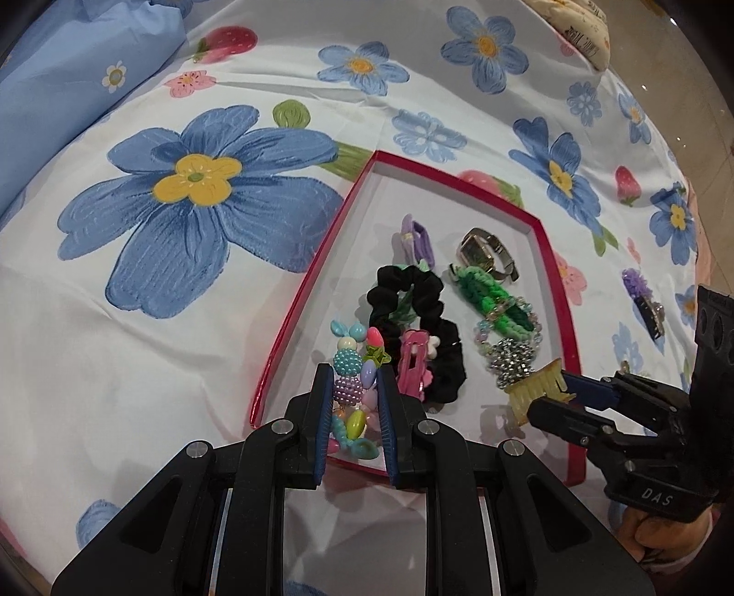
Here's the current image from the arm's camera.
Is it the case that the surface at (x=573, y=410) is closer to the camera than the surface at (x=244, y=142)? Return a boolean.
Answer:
true
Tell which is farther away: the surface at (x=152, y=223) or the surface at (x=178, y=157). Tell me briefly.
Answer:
Farther: the surface at (x=178, y=157)
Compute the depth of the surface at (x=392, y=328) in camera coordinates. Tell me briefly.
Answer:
The depth is 160 millimeters.
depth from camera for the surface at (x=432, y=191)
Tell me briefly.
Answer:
I'd estimate 290 millimeters.
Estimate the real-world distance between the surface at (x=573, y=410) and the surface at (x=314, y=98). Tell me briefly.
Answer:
They're about 426 millimeters apart.
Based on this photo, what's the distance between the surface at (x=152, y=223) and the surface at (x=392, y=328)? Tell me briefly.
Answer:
Close to 196 millimeters.
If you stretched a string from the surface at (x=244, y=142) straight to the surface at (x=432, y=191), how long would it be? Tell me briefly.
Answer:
Roughly 210 millimeters in a straight line.
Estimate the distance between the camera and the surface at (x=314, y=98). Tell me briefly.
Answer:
About 312 millimeters.
